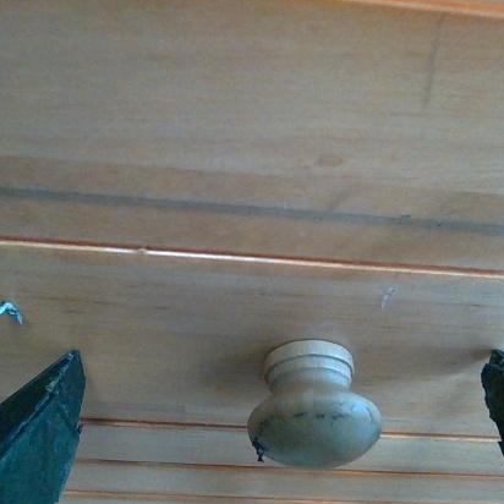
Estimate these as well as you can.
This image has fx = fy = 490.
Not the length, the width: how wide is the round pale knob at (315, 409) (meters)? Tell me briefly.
The round pale knob at (315, 409) measures 0.020 meters across.

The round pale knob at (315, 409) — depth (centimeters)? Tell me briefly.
The distance between the lens and the round pale knob at (315, 409) is 8.5 centimeters.

